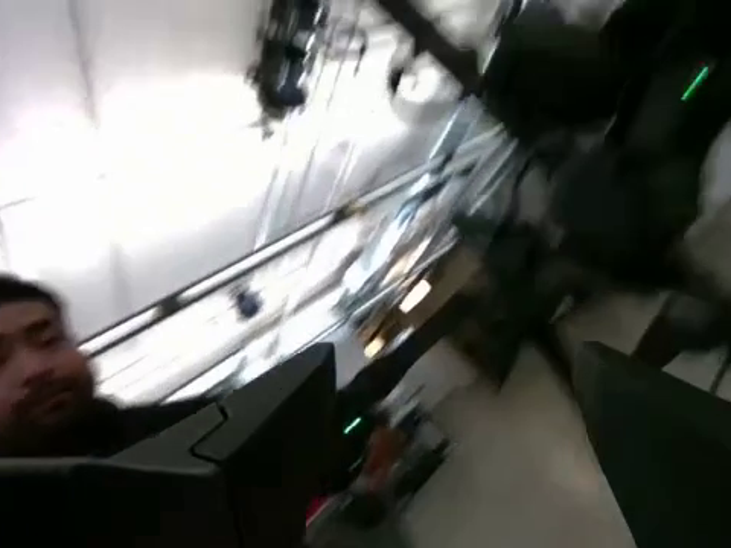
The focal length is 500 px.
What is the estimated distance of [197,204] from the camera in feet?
10.993

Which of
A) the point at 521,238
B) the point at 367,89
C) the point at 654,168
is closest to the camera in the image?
the point at 654,168

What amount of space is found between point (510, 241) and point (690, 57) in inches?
5.37

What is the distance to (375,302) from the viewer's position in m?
5.460

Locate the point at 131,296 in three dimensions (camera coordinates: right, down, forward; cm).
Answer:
(-155.9, 14.9, 342.5)

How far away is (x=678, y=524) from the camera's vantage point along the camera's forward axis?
6.8 centimetres

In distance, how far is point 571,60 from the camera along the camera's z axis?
0.846 ft

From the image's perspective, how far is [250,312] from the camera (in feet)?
15.057

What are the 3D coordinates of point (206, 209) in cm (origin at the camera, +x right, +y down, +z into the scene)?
(-107.0, -43.8, 343.3)

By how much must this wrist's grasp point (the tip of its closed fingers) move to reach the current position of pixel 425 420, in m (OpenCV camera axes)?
(0.660, 1.620, 5.331)

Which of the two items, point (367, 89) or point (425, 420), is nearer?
point (367, 89)

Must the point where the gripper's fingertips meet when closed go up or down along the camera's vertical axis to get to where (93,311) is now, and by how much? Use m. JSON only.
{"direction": "down", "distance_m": 0.218}

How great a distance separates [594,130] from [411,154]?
466.9 cm

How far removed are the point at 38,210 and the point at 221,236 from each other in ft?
4.096

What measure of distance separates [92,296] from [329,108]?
1997 mm

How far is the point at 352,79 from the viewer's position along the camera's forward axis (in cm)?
354.4

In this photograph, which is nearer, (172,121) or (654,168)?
(654,168)

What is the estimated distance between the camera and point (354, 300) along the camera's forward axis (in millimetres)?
5424

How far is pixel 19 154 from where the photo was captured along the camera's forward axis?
7.826ft

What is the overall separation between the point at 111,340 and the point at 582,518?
8.767ft

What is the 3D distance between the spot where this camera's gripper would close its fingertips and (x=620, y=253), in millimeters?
182

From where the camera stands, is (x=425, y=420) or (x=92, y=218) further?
(x=425, y=420)

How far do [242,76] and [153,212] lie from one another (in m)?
0.995

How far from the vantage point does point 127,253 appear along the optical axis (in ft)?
10.464

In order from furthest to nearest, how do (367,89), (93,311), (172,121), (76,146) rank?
(367,89) → (93,311) → (172,121) → (76,146)

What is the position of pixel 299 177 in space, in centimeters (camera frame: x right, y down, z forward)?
(-50.5, -75.1, 388.8)

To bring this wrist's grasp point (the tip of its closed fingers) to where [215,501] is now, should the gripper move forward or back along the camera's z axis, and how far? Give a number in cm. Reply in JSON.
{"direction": "back", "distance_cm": 5.2}
